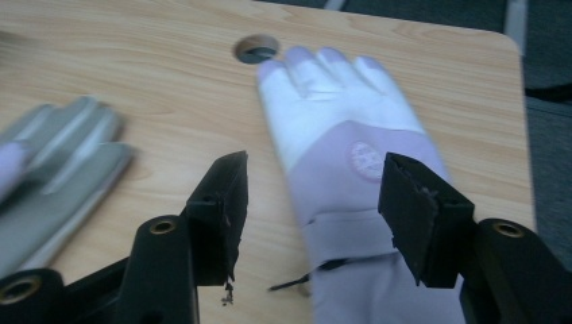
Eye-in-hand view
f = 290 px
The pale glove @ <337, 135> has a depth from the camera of 195 millimetres.
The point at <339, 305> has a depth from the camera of 152 millimetres.
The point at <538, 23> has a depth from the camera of 1223 millimetres.
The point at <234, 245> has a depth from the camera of 81 millimetres.
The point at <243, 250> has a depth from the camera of 198 millimetres.
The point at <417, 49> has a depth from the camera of 293 millimetres.
